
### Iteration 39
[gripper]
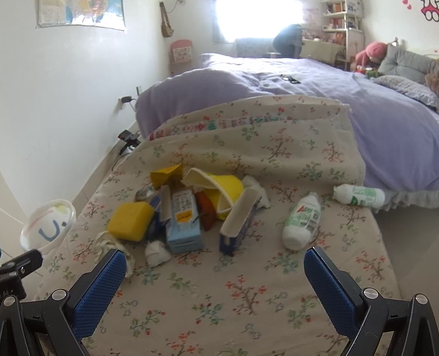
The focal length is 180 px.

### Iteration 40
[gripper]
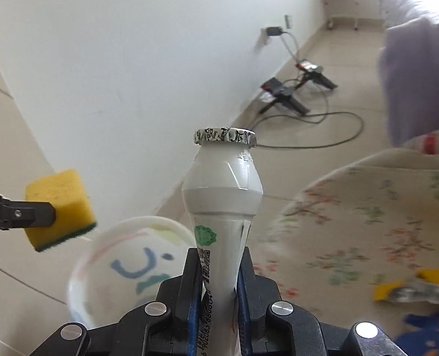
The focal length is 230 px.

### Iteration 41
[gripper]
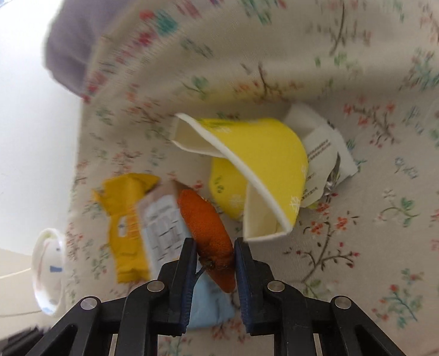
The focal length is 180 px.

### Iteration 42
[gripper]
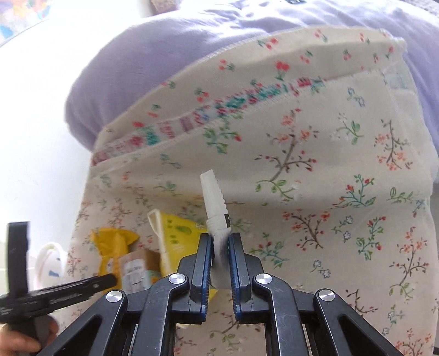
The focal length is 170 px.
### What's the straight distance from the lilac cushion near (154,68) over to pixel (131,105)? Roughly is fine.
5cm

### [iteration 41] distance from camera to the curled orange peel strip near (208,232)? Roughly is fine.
11cm

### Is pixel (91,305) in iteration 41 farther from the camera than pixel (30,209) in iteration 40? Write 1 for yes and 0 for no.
0

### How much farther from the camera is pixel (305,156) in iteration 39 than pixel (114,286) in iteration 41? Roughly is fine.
16cm

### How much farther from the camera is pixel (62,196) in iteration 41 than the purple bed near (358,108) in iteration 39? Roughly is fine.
15cm

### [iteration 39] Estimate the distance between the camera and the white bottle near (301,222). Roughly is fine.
29cm

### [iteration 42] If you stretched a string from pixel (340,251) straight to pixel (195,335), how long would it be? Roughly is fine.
20cm

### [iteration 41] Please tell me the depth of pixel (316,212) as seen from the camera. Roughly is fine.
15cm

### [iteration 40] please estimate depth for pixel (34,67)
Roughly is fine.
35cm

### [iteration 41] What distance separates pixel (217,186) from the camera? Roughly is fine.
16cm

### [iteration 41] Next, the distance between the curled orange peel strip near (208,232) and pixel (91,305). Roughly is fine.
7cm

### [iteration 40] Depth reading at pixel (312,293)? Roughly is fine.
20cm

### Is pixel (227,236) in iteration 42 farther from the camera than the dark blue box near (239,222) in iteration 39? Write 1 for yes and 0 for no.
0

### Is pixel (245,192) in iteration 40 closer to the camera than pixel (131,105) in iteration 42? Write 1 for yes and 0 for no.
1

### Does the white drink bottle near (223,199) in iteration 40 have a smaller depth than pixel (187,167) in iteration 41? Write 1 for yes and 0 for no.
1

